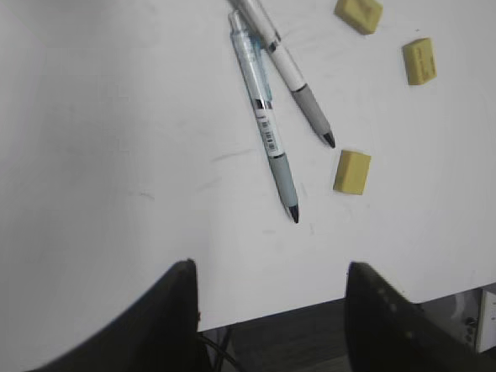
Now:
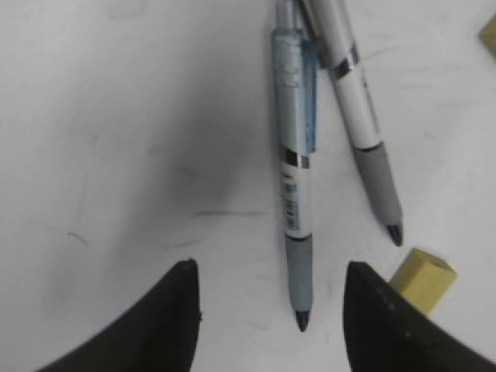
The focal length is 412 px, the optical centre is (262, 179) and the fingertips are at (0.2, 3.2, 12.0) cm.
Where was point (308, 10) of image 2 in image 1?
[246, 17]
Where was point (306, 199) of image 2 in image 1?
[276, 129]
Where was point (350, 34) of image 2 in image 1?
[272, 26]
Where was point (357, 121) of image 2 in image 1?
[290, 73]
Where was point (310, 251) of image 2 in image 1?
[287, 163]
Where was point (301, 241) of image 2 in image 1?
[280, 157]
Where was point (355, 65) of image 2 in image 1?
[279, 42]
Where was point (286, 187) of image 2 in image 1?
[262, 125]
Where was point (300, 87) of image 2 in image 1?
[254, 60]
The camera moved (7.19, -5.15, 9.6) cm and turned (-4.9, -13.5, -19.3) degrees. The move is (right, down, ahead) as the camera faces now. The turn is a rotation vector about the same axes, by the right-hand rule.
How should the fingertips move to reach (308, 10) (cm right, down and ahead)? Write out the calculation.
Same point in image 1: (246, 17)
Lens distortion: small
With the camera's turn undone = (246, 17) rotated by (4.9, 13.5, 19.3) degrees = (409, -10)
Disparity in x = 409 - 308 = 101 px
Pixels from centre = 409 - 262 = 147 px
Depth = (focal length * move right - pixels from centre * move ahead) / disparity = (412 * 7.19 - 147 * 9.6) / 101 = (2962.28 - 1411.2) / 101 = 1551.08 / 101 = 15.4 cm
Right of the camera = (x - centre x) * depth / focal length = (308 - 262) * 15.4 / 412 = 1.7 cm
Down from the camera = (y - centre y) * depth / focal length = (10 - 179) * 15.4 / 412 = -6.3 cm
Offset = (right, down, depth) - fingertips = (1.7, -6.3, 15.4) - (0.2, 3.2, 12.0) = (1.5, -9.5, 3.4) cm
Would closing now pinch that exact spot? no
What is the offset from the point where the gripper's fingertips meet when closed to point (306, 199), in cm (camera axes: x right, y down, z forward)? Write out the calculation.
Same point in image 1: (276, 129)
Lens distortion: small
With the camera's turn undone = (276, 129) rotated by (4.9, 13.5, 19.3) degrees = (398, 115)
Disparity in x = 398 - 306 = 92 px
Pixels from centre = 398 - 262 = 136 px
Depth = (focal length * move right - pixels from centre * move ahead) / disparity = (412 * 7.19 - 136 * 9.6) / 92 = (2962.28 - 1305.6) / 92 = 1656.68 / 92 = 18.0 cm
Right of the camera = (x - centre x) * depth / focal length = (306 - 262) * 18.0 / 412 = 1.9 cm
Down from the camera = (y - centre y) * depth / focal length = (199 - 179) * 18.0 / 412 = 0.9 cm
Offset = (right, down, depth) - fingertips = (1.9, 0.9, 18.0) - (0.2, 3.2, 12.0) = (1.7, -2.3, 6.0) cm
Would closing now pinch that exact spot? no
